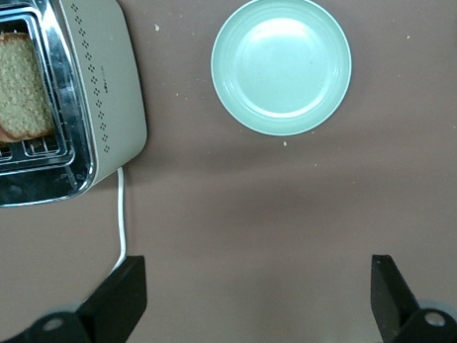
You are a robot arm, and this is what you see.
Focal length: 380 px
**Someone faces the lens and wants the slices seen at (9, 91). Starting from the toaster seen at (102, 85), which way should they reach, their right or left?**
Right.

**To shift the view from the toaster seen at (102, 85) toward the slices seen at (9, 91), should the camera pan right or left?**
Left.

